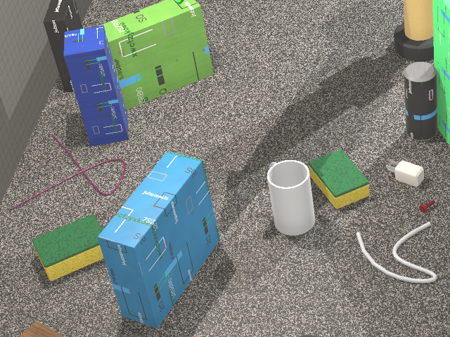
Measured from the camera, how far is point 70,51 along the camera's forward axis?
71.50 inches

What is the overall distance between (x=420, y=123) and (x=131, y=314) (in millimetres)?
584

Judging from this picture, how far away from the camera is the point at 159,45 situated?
6.436 ft

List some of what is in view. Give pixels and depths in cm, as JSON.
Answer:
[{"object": "plug", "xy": [407, 173], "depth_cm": 173.4}]

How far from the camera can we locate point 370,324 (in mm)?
1547

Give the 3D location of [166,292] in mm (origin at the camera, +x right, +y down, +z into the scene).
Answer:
(-86, 185, 1600)

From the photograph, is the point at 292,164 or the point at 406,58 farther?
the point at 406,58

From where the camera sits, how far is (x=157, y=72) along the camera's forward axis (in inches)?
78.46

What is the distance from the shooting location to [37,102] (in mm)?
2351

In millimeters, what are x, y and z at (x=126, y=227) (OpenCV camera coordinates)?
(-140, 83, 1519)

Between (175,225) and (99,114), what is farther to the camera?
(99,114)

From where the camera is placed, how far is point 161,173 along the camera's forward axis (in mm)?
1594

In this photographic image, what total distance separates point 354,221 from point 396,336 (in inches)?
9.54

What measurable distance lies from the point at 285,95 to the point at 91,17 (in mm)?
524

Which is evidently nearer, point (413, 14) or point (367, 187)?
point (367, 187)

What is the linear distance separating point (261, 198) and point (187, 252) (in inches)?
8.08

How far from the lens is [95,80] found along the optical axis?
1.850 meters

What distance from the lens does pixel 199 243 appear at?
1.657 m
